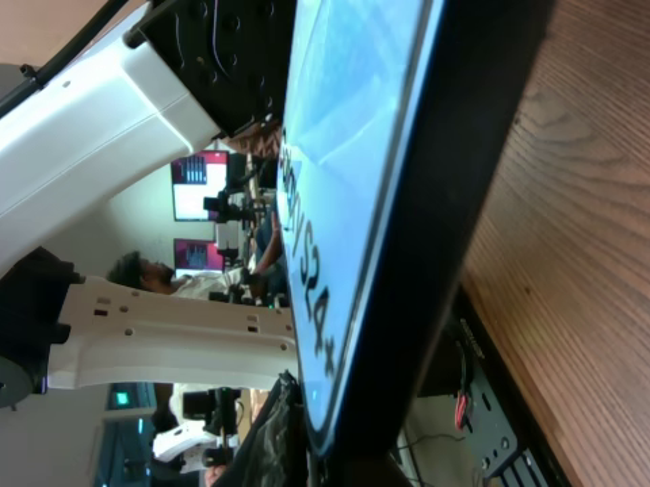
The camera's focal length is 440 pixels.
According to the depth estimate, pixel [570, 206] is 32 centimetres from the camera.
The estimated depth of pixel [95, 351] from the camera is 28 centimetres.
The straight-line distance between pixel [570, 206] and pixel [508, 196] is 7 centimetres.
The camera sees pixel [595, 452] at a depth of 30 centimetres.
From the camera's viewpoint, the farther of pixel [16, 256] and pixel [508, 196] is pixel [508, 196].
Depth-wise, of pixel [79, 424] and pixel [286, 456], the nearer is pixel [286, 456].
